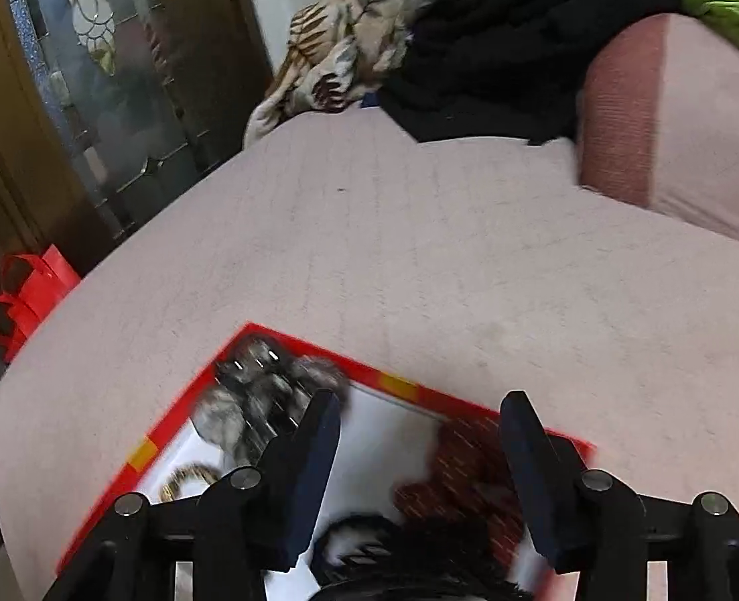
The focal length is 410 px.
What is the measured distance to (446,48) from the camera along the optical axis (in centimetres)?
49.0

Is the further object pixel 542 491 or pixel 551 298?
pixel 551 298

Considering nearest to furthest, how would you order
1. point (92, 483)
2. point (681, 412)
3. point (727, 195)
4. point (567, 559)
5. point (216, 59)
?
point (567, 559), point (681, 412), point (92, 483), point (727, 195), point (216, 59)

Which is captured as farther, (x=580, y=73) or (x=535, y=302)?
(x=580, y=73)

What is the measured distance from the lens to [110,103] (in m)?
0.720

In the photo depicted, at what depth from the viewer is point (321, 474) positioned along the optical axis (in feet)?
0.301

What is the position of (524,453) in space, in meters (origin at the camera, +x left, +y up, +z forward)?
(-0.036, -0.037, 0.089)

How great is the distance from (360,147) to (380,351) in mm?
342

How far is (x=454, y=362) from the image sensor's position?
0.932ft

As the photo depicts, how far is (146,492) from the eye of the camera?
0.800 feet

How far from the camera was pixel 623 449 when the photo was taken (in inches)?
8.00

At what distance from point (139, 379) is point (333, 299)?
20.2 cm

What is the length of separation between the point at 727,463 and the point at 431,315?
24.5cm

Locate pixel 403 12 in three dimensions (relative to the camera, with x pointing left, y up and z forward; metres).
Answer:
(-0.040, 0.443, 0.520)

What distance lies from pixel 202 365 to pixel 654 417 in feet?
1.147

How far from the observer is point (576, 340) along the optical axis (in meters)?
0.269

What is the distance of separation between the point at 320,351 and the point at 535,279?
0.184 m

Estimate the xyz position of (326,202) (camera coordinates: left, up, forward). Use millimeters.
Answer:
(51, 113, 469)

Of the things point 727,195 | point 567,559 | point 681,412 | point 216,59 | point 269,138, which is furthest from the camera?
point 216,59

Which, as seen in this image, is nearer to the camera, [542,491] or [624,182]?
[542,491]

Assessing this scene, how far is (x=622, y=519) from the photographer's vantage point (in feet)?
0.191

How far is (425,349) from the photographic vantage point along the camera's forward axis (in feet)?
0.979

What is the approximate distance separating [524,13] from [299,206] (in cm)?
38.4
